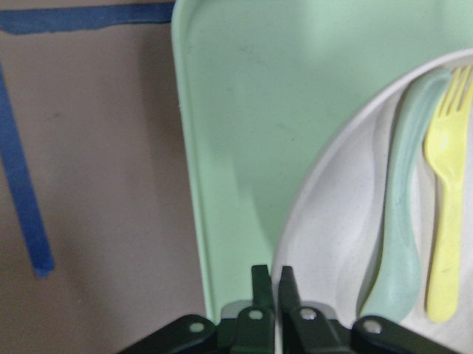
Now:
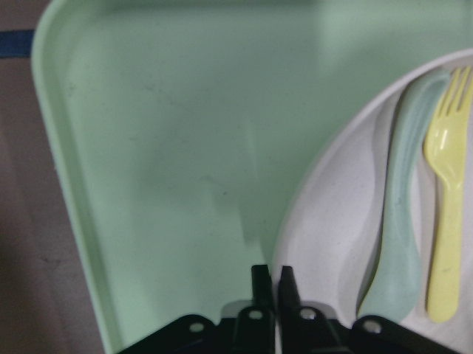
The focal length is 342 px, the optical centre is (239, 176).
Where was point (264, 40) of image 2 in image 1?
[298, 37]
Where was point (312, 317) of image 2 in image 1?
on the gripper
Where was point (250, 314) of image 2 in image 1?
on the gripper
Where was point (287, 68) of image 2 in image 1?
[314, 59]
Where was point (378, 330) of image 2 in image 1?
on the gripper
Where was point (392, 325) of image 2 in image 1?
on the gripper
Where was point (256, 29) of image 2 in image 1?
[292, 29]
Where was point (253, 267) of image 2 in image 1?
on the gripper
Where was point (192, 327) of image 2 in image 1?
on the gripper
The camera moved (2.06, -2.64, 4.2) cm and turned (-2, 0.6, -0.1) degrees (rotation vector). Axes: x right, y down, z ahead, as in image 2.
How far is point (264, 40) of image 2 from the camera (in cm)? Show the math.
In image 1: (298, 37)
Lens distortion: small
With the camera's turn undone = (298, 37) rotated by (2, -0.6, 0.1) degrees = (295, 23)
Disparity in x = 295 − 264 = 31 px
Pixels from centre = 295 − 239 = 56 px
Depth = (focal length × move right − pixels from centre × move ahead) ÷ disparity = (342 × 2.06 − 56 × 4.2) ÷ 31 = (704.52 − 235.2) ÷ 31 = 469.32 ÷ 31 = 15.1 cm
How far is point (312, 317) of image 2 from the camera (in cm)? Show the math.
In image 1: it moves with the camera, so can't triangulate
Depth by eye ≈ 11.3 cm
